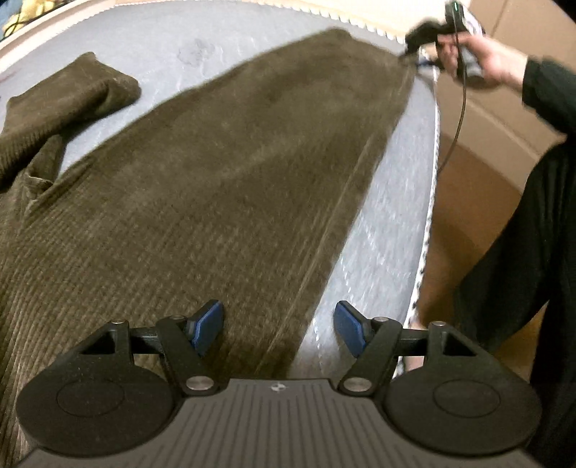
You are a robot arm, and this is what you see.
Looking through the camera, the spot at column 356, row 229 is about 8.4 inches away.
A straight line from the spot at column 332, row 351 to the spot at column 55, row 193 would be 10.6 inches long.
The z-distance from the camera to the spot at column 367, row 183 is 9.5 inches.
